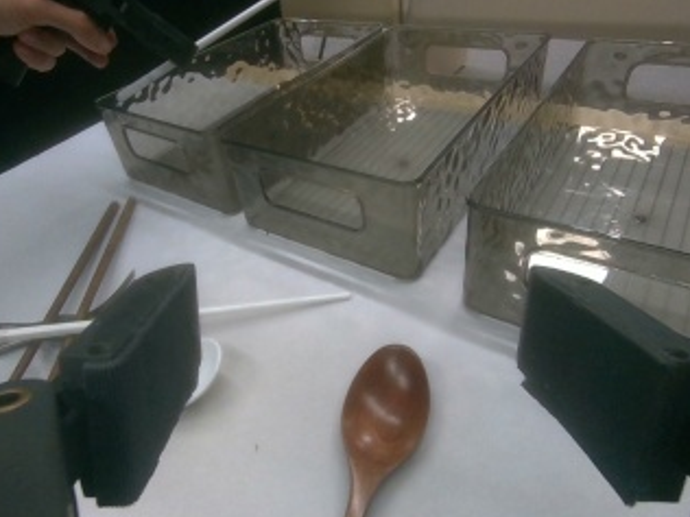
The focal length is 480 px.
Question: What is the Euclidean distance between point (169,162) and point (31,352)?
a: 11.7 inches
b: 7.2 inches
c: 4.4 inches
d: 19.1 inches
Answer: b: 7.2 inches

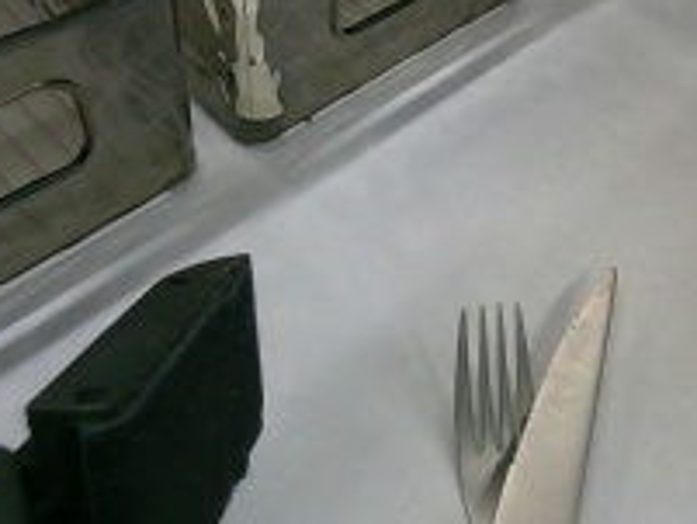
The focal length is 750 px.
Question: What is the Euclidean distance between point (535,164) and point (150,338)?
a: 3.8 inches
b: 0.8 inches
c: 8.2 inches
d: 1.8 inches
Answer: c: 8.2 inches

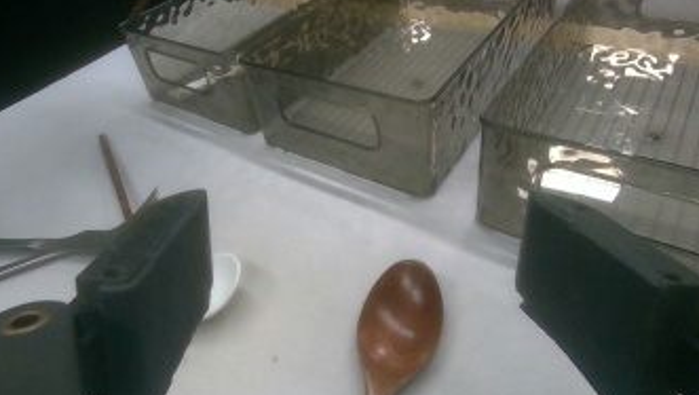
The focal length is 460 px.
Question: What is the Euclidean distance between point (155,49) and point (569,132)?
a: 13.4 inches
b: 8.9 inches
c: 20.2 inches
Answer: a: 13.4 inches

